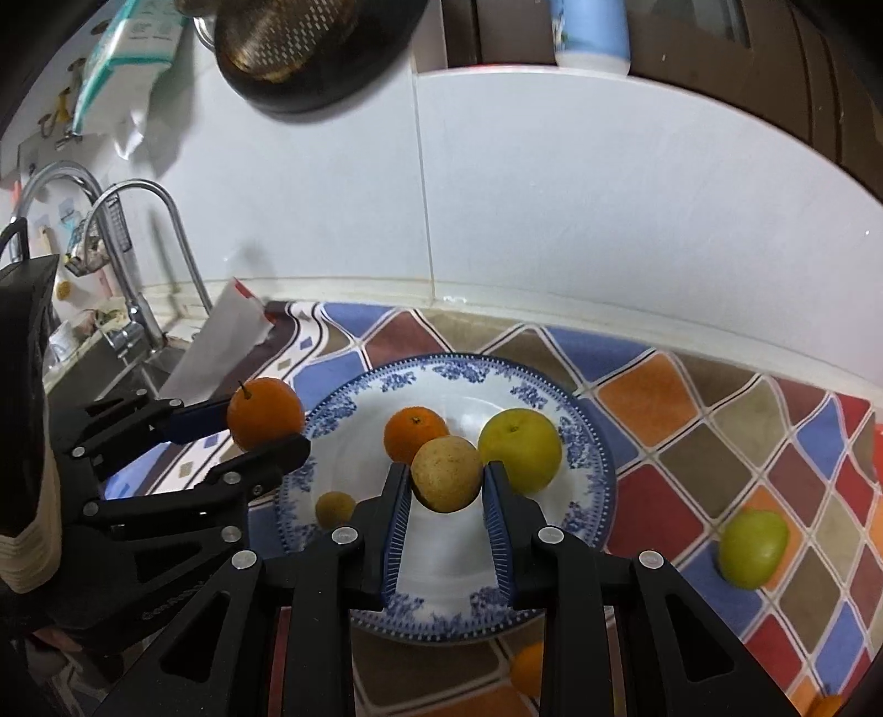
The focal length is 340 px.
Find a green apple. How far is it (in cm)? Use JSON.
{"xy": [522, 439], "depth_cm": 17.5}
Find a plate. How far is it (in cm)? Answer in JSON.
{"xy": [448, 598], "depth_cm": 14.6}
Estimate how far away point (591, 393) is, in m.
0.257
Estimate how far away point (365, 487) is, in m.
0.207
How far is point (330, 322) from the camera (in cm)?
32.2
